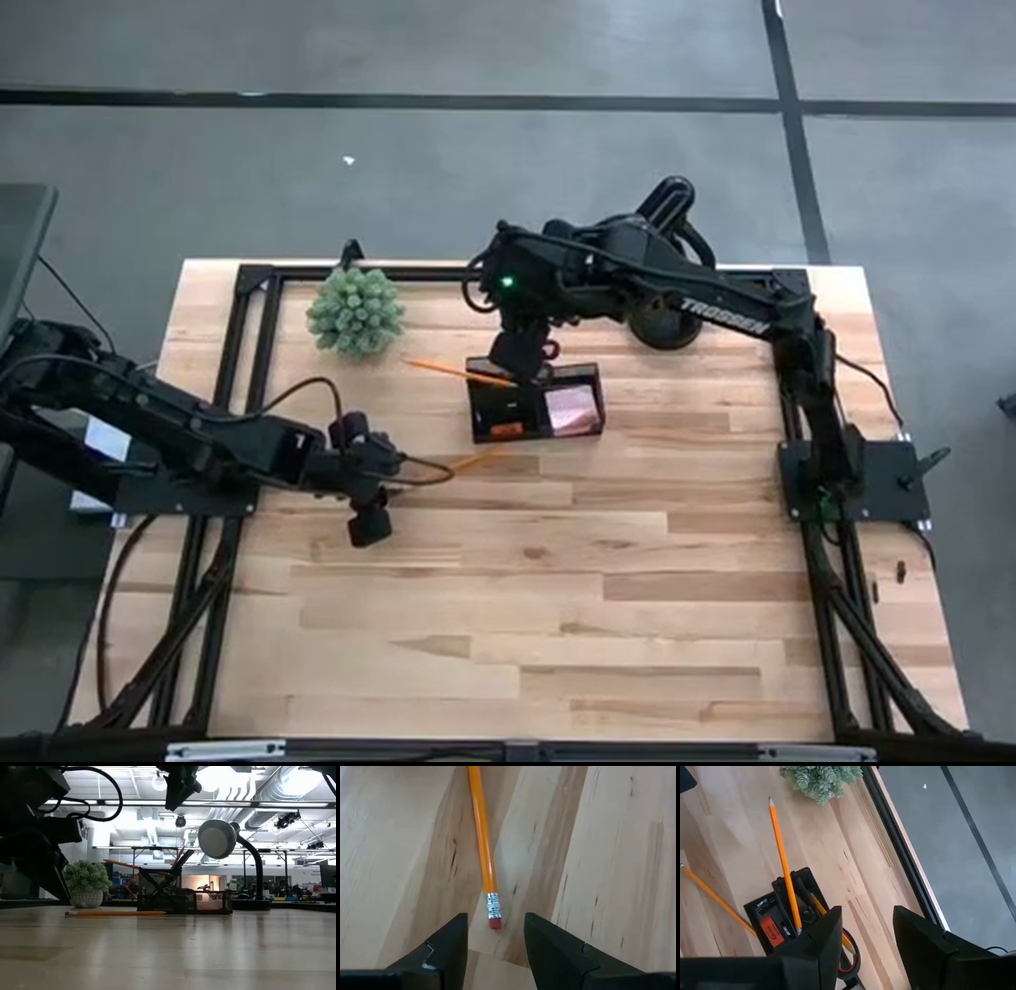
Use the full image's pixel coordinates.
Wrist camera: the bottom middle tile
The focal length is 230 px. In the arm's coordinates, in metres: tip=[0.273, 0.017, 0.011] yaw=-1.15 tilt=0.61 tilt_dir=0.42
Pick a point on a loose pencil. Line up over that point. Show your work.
Loose pencil: pixel (479, 825)
Where the gripper would land: (497, 929)
Error right in the picture ≈ -0.011 m
Error up in the picture ≈ 0.064 m
Picture right, in the arm's axes = (cos(yaw), sin(yaw)) = (cos(-1.15), sin(-1.15)) = (0.408, -0.913)
Picture up, in the arm's axes = (-sin(yaw), cos(yaw)) = (0.913, 0.408)
Move = error right × picture right + error up × picture up = -0.011 × (0.408, -0.913) + 0.064 × (0.913, 0.408) = (0.054, 0.036) m
Target = tip + move = (0.273, 0.017) + (0.054, 0.036) = (0.327, 0.053) m
Length of the move = √(0.054² + 0.036²) = 0.065 m
Already lined up (within 0.02 m)? 0.065 ≥ 0.02, so no
